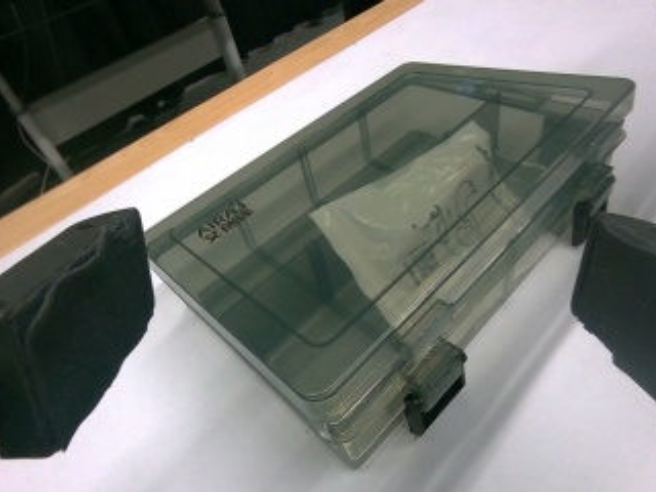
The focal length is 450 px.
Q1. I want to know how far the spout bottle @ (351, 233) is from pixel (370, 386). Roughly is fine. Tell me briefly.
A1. I'd need a view that shows the spout bottle, and this one doesn't.

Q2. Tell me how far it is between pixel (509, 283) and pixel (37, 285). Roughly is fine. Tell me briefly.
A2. approx 17 centimetres

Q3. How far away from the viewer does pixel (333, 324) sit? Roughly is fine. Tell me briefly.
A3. Its depth is about 21 centimetres.

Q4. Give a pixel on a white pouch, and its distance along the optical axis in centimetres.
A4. (427, 232), 19 centimetres

